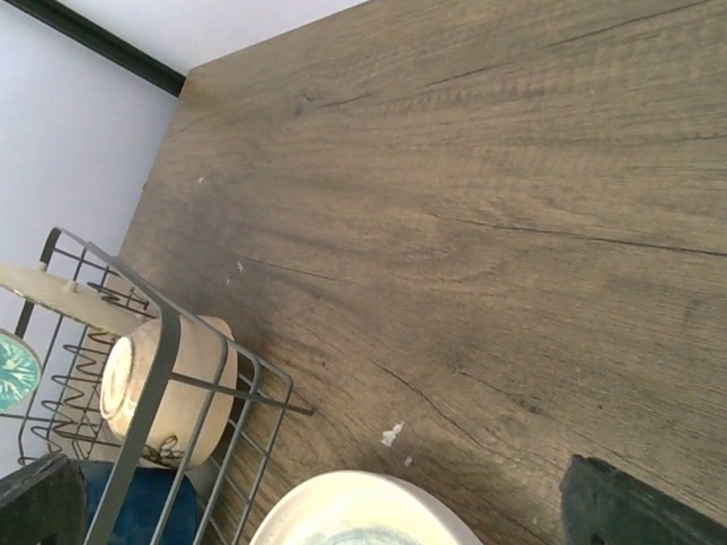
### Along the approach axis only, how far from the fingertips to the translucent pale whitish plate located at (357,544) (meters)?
0.102 m

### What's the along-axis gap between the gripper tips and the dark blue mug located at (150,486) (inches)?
7.3 in

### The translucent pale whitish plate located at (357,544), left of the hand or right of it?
right

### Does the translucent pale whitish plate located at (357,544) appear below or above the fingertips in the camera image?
below

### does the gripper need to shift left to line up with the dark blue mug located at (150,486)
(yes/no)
yes

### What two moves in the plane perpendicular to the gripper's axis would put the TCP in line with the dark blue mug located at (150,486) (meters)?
0.115 m left, 0.186 m down

